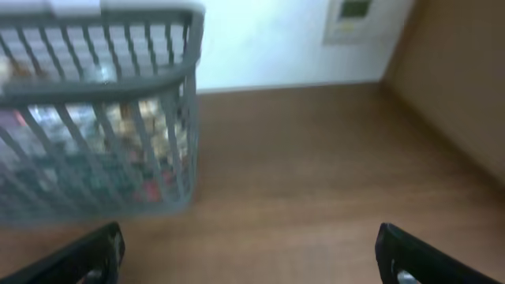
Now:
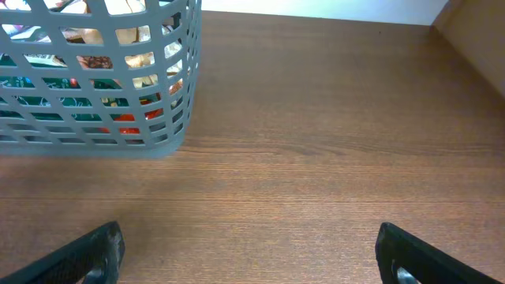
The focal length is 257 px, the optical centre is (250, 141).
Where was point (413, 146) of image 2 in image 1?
[371, 182]
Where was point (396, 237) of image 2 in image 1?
on the gripper
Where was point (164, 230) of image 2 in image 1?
[182, 268]
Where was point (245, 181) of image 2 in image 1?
[240, 225]
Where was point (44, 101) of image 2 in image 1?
[94, 179]
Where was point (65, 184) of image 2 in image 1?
hidden
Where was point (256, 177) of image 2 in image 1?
[249, 220]
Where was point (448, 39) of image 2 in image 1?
[395, 93]
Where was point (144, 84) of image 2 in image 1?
[164, 163]
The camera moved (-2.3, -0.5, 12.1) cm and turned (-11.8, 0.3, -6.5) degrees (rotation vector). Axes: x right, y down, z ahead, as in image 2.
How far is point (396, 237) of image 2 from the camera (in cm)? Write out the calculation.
Same point in image 1: it moves with the camera, so can't triangulate
Depth by eye ≈ 8.2 cm
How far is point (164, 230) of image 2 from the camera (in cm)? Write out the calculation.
Same point in image 1: (182, 268)
Lens distortion: small
Without the rotation = (182, 268) rotated by (11.8, -0.3, 6.5) degrees = (175, 200)
Disparity in y = 200 - 230 = -30 px
Pixels from centre = 200 - 141 = 59 px
Depth = (focal length · move down - pixels from centre · move ahead) / disparity = (257 · (-0.5) - 59 · 12.1) / (-30) = (-128.5 - 713.9) / (-30) = -842.4 / (-30) = 28.1 cm
